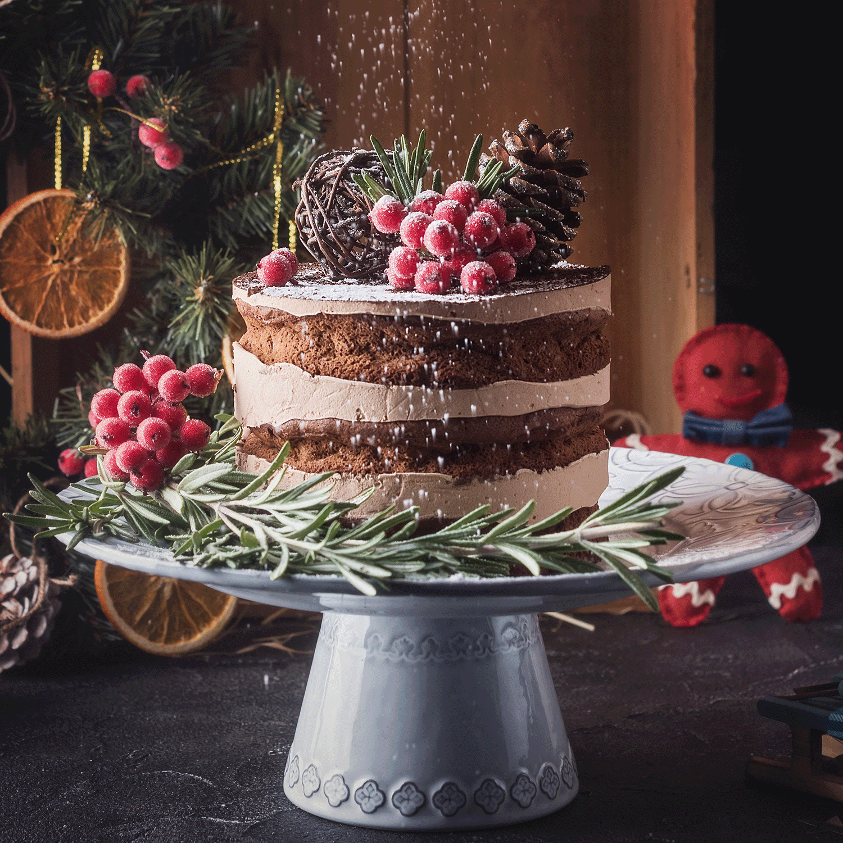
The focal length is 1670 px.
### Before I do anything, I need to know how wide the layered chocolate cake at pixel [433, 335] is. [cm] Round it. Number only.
15

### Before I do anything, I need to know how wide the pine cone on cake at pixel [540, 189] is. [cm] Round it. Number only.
4

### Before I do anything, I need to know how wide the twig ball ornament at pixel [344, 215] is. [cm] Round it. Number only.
5

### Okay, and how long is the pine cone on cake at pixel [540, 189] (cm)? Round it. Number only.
6

